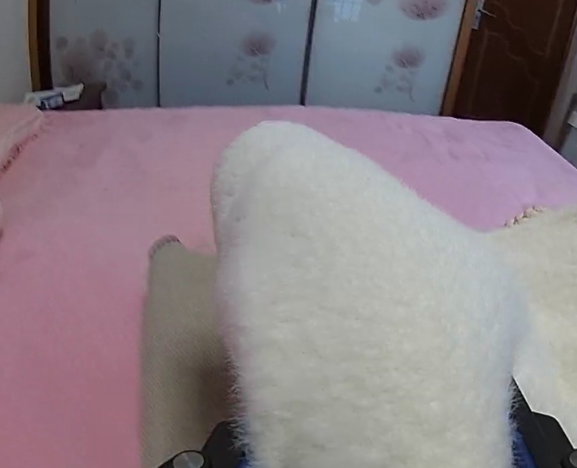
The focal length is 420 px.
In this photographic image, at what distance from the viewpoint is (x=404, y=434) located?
7.7 centimetres

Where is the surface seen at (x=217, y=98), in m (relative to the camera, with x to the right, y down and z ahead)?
(-0.363, -0.651, 1.943)

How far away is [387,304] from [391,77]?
6.550 ft

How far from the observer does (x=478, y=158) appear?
107.2cm

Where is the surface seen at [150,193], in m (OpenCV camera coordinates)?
(-0.294, -0.089, 0.857)

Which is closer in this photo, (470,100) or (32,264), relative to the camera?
(32,264)

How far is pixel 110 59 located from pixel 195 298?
1843 mm

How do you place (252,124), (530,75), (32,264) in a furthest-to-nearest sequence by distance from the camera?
(530,75) > (252,124) > (32,264)

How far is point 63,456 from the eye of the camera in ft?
1.238

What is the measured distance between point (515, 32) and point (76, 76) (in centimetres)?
261.0

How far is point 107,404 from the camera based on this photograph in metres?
0.443

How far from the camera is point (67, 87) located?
173.3 centimetres

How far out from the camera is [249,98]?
1949 mm

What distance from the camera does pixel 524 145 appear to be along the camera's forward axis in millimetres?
1189

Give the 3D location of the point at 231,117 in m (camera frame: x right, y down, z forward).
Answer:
(-0.181, -0.351, 1.234)

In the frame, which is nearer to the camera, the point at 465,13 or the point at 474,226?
the point at 474,226

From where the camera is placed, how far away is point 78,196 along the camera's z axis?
84.9 centimetres

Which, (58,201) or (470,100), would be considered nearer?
(58,201)

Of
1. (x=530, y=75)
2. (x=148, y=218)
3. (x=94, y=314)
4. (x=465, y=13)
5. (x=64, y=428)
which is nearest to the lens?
(x=64, y=428)

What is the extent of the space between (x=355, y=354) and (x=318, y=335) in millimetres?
11

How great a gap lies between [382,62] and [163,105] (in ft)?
3.516

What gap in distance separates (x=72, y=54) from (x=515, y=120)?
2.824 m

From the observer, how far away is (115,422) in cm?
42.3
